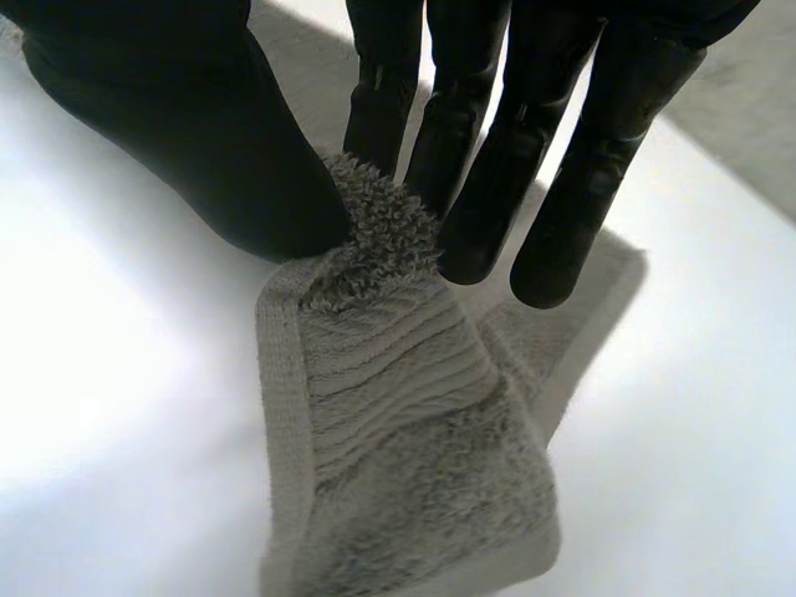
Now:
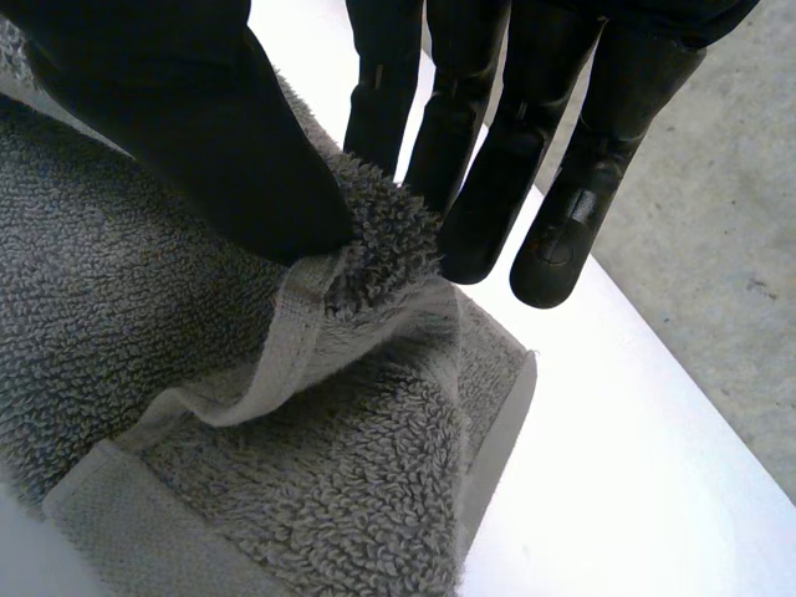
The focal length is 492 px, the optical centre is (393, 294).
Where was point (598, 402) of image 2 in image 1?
[722, 303]
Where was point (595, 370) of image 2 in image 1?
[719, 276]
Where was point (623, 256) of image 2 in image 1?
[759, 169]
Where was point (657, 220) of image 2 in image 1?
[792, 126]
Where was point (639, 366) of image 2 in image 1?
[776, 270]
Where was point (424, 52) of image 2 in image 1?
hidden
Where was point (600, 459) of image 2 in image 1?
[720, 347]
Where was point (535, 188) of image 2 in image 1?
[658, 120]
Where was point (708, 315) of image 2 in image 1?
out of view
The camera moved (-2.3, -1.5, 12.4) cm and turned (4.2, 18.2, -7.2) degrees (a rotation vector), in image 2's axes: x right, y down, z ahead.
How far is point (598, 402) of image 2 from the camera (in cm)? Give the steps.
Same point in image 1: (722, 303)
Lens distortion: small
Without the rotation = (722, 303) rotated by (-4.2, -18.2, 7.2) degrees = (526, 362)
Shift in x = 526 − 598 = -72 px
Pixels from centre = 526 − 393 = 133 px
Depth = (focal length × move right − pixels from centre × move ahead) / shift = (492 × (-2.3) − 133 × 12.4) / (-72) = (-1131.6 − 1649.2) / (-72) = -2780.8 / (-72) = 38.6 cm
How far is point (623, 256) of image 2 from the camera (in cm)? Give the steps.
Same point in image 1: (759, 169)
Lens distortion: small
Without the rotation = (759, 169) rotated by (-4.2, -18.2, 7.2) degrees = (563, 253)
Shift in x = 563 − 623 = -60 px
Pixels from centre = 563 − 393 = 170 px
Depth = (focal length × move right − pixels from centre × move ahead) / shift = (492 × (-2.3) − 170 × 12.4) / (-60) = (-1131.6 − 2108) / (-60) = -3239.6 / (-60) = 54.0 cm
